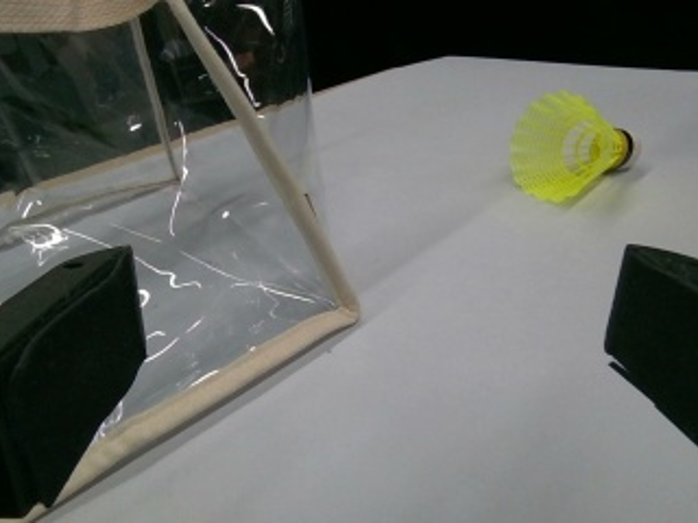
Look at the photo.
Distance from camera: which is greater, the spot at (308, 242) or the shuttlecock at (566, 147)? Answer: Looks like the shuttlecock at (566, 147).
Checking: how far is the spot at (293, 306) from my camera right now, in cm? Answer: I'd say 23.0 centimeters.
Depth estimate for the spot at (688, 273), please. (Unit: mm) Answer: Approximately 73 millimeters.
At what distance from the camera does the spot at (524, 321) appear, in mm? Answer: It's about 206 millimeters away.
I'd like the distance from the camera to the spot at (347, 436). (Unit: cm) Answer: Maybe 16.4 centimeters.
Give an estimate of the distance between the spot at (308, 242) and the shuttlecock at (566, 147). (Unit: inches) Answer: About 8.3 inches apart.
